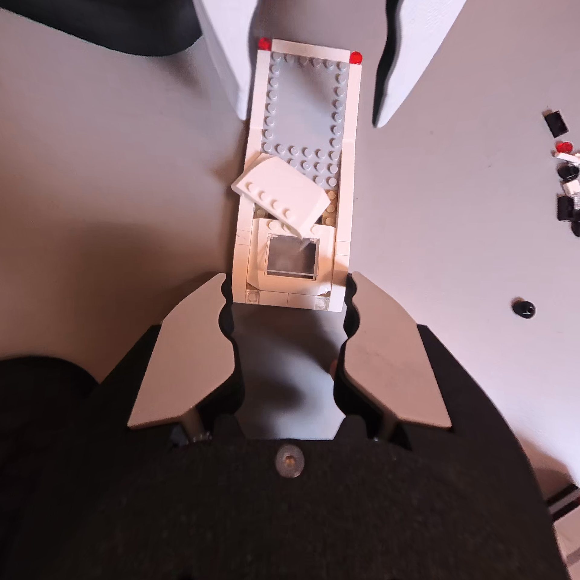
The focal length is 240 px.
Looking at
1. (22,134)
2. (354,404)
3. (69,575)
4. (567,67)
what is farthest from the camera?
(567,67)

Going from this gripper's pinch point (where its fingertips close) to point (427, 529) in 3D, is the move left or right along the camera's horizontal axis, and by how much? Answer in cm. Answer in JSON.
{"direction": "right", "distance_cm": 2.4}

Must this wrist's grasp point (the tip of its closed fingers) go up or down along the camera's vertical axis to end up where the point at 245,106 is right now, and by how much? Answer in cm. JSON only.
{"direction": "up", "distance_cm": 7.7}

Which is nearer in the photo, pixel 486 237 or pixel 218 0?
pixel 218 0

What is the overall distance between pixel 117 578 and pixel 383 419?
58mm

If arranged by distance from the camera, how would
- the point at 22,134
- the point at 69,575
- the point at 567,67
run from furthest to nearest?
the point at 567,67 → the point at 22,134 → the point at 69,575

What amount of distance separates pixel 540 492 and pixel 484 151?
0.618ft

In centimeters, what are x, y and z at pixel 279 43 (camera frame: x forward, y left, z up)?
(14.7, 0.6, 14.8)

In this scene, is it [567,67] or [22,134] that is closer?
[22,134]

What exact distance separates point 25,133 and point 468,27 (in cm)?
28.8

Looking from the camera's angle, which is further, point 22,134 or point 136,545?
point 22,134

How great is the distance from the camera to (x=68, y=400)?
0.124 meters

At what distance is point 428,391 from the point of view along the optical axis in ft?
0.220

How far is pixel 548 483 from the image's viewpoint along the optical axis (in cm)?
14.9

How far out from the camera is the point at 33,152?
0.466ft

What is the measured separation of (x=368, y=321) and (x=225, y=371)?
2.12 inches

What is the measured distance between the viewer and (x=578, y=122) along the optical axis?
164mm

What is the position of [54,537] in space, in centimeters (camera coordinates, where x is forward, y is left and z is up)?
(4.3, 4.2, -4.4)

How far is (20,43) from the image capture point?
0.145 metres

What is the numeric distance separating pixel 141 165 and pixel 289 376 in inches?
6.06

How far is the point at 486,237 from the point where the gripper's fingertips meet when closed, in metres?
0.130

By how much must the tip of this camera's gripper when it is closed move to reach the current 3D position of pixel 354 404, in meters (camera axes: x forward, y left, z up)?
(-0.074, -0.019, -0.042)

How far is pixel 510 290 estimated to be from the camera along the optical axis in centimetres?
15.5

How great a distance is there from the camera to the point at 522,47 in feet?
0.541

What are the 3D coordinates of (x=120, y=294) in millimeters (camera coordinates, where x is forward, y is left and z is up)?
(141, 98, -3)

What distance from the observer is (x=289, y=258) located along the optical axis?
0.139m

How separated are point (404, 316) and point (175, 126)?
167 millimetres
